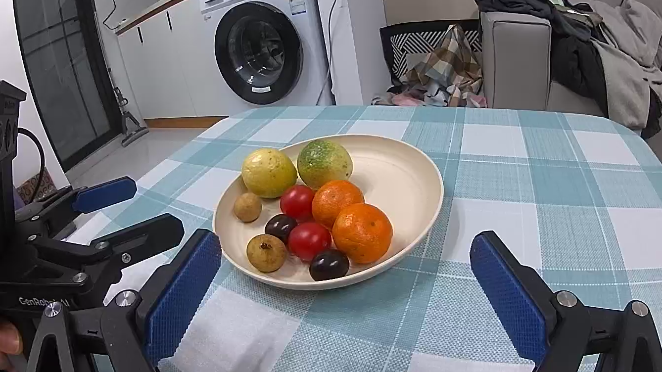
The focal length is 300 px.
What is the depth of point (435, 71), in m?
1.477
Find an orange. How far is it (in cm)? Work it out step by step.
Pixel: (362, 228)
Opposite edges: (339, 212), (385, 252)
Size in pixels = sqrt((385 - 339)**2 + (252 - 212)**2) = 61 px
Actual size ~ 4.1 cm
Depth = focal length * actual size / size in pixels = 300 * 4.1 / 61 = 20.2 cm
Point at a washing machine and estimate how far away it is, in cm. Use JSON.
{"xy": [261, 52], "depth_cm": 158.6}
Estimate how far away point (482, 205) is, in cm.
24.1
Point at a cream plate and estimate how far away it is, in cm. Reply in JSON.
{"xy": [399, 179], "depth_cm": 28.2}
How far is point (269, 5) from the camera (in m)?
1.178
